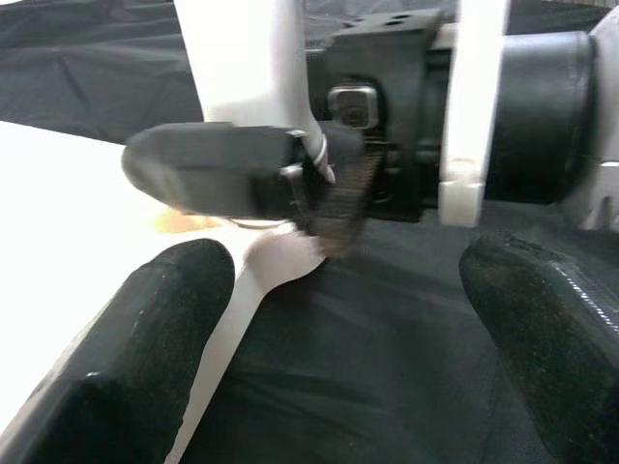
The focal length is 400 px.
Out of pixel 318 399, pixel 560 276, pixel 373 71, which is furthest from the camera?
pixel 318 399

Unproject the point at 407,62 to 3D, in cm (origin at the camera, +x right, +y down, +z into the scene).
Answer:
(2.2, -3.8, 9.0)

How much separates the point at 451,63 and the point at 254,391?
0.118m

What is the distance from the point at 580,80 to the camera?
8.3cm

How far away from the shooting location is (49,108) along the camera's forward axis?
272mm

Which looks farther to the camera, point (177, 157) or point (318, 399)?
point (318, 399)

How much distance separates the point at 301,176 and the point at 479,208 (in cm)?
3.9

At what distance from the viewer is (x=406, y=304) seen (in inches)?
6.01

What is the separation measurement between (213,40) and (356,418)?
0.118 m

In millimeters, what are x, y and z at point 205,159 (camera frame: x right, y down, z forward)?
(-24, -16, 89)

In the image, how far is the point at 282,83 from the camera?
9.8 cm

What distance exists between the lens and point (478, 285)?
0.298ft

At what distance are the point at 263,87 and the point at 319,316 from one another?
3.60 inches

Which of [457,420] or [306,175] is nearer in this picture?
[306,175]

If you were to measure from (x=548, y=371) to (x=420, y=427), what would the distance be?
0.067m

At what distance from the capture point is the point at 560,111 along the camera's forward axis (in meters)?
0.084

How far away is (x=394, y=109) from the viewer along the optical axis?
0.093 meters

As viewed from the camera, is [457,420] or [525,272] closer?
[525,272]

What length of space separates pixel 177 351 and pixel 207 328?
0.016 m

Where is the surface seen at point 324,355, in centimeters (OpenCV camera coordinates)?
(0.4, 4.5, 14.3)

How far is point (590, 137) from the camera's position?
0.082 metres

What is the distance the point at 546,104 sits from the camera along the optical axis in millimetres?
84

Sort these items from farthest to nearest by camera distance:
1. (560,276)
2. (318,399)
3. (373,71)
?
1. (318,399)
2. (373,71)
3. (560,276)
